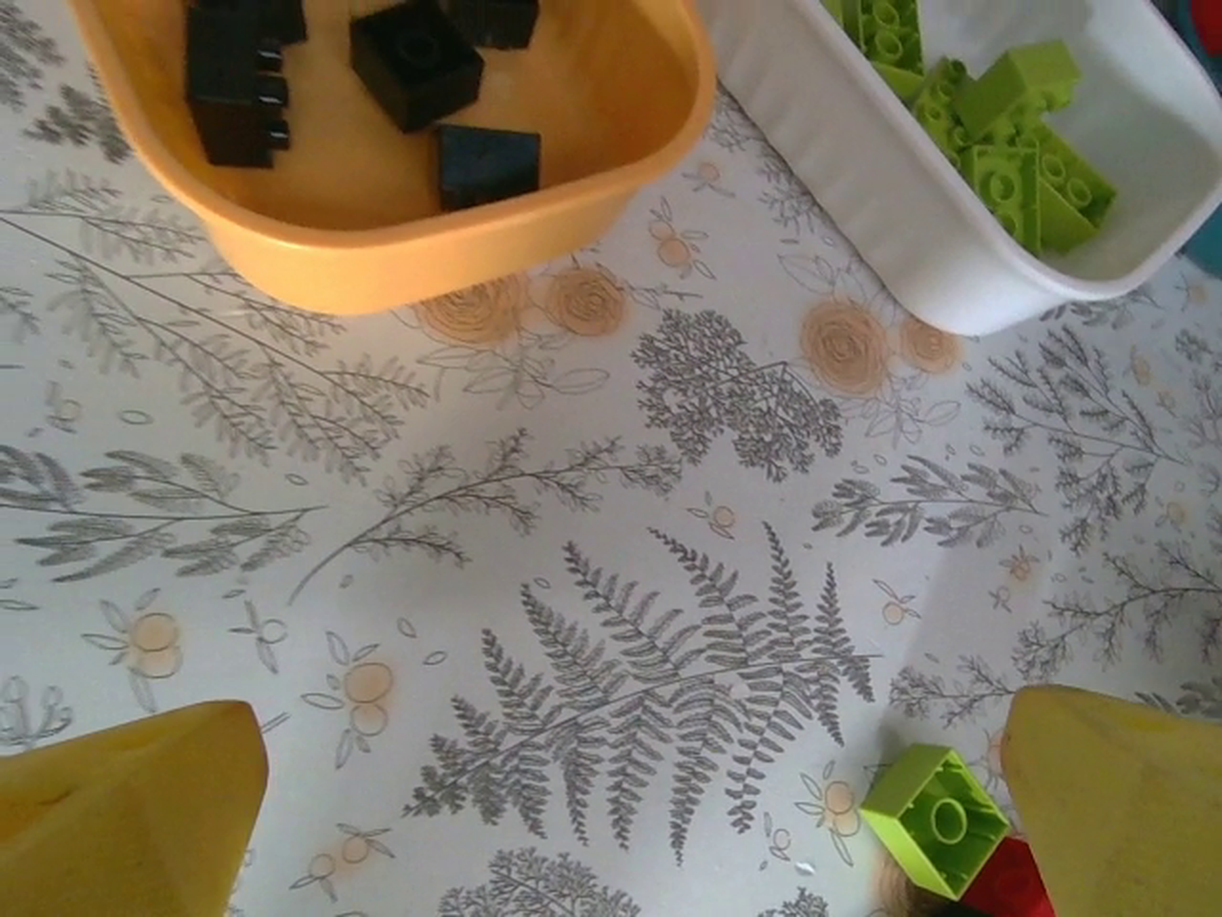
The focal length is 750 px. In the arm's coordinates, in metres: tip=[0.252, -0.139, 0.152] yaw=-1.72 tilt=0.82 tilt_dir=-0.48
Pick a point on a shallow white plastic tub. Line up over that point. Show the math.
Shallow white plastic tub: at (1142, 115)
Where the gripper would land: (479, 717)
Offset right in the picture ~ 0.270 m
Offset up in the picture ~ 0.244 m
Picture right, in the arm's axes = (cos(yaw), sin(yaw)) = (cos(-1.72), sin(-1.72)) = (-0.149, -0.989)
Picture up, in the arm's axes = (-sin(yaw), cos(yaw)) = (0.989, -0.149)
Move = offset right * picture right + offset up * picture up = 0.270 * (-0.149, -0.989) + 0.244 * (0.989, -0.149) = (0.201, -0.303) m
Goal = tip + move = (0.252, -0.139) + (0.201, -0.303) = (0.453, -0.442) m
Length of the move = sqrt(0.201**2 + (-0.303)**2) = 0.364 m
Lined up before moving (within 0.02 m)? 0.364 >= 0.02, so no
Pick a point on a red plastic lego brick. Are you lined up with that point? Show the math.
Red plastic lego brick: at (1007, 889)
Where the gripper would land: (479, 717)
Offset right in the picture ~ 0.165 m
Offset up in the picture ~ -0.055 m
Picture right, in the arm's axes = (cos(yaw), sin(yaw)) = (cos(-1.72), sin(-1.72)) = (-0.149, -0.989)
Picture up, in the arm's axes = (-sin(yaw), cos(yaw)) = (0.989, -0.149)
Move = offset right * picture right + offset up * picture up = 0.165 * (-0.149, -0.989) + (-0.055) * (0.989, -0.149) = (-0.079, -0.155) m
Goal = tip + move = (0.252, -0.139) + (-0.079, -0.155) = (0.173, -0.294) m
Length of the move = sqrt((-0.079)**2 + (-0.155)**2) = 0.174 m
Lined up (within 0.02 m)? 0.174 >= 0.02, so no
